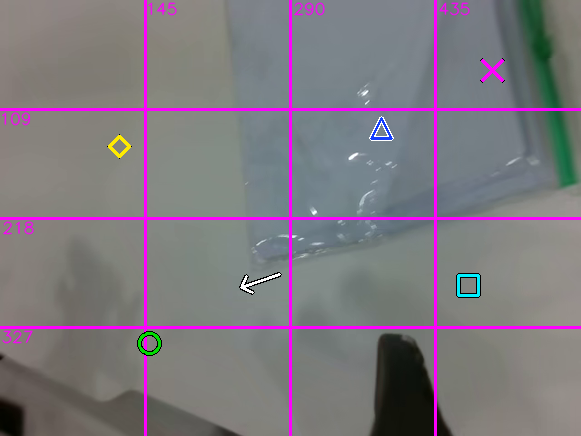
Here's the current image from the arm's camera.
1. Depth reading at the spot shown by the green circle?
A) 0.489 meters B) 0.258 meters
A
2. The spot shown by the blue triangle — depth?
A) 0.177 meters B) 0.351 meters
B
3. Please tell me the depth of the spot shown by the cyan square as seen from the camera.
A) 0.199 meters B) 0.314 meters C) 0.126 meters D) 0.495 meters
B
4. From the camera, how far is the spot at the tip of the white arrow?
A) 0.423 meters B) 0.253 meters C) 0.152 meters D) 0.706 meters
A
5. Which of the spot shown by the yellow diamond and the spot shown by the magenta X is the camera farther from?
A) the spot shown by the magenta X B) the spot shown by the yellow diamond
B
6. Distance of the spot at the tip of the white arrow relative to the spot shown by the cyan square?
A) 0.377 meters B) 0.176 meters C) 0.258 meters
B
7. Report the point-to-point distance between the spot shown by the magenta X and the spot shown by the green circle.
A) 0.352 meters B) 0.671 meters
A
